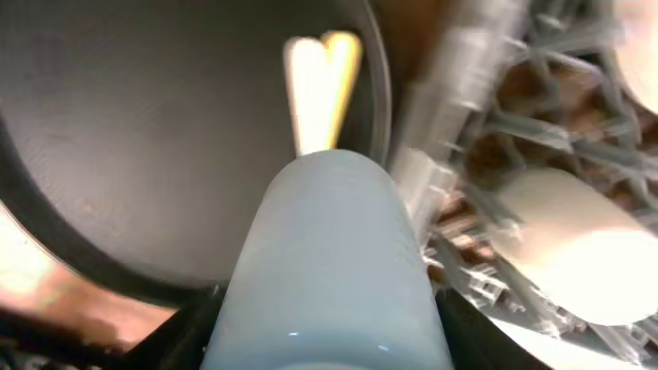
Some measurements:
From the camera's viewpoint, is the spot at pixel (257, 286) closer in than the spot at pixel (209, 53)? Answer yes or no.
yes
From the camera's viewpoint, is the spot at pixel (231, 176) closer in than the spot at pixel (474, 326)? Answer yes or no.
no
From the camera's viewpoint, is the spot at pixel (101, 267) closer in than the spot at pixel (471, 260)? Answer yes or no.
no
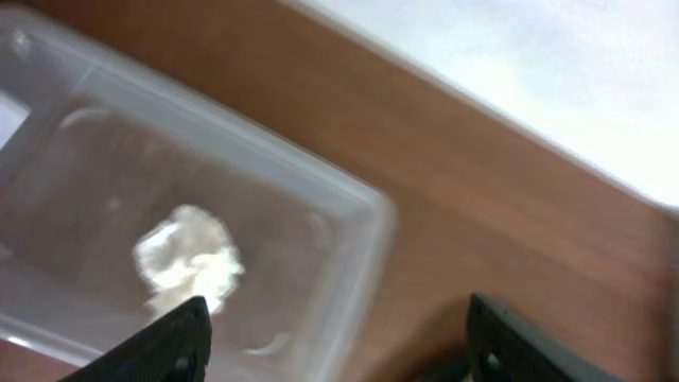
From the camera's viewpoint, is the spot at pixel (369, 293) closer in than the spot at pixel (569, 249)? Answer yes or no.
yes
From the camera's viewpoint, is the spot at pixel (352, 195) closer in than the spot at pixel (286, 350)? Answer yes or no.
no
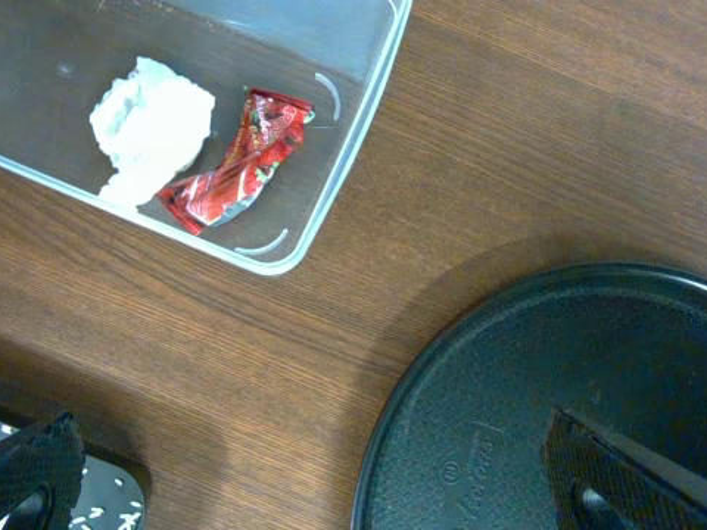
From the camera's viewpoint, is the spot at pixel (610, 486) closer in than the spot at pixel (83, 326)? Answer yes or no.
yes
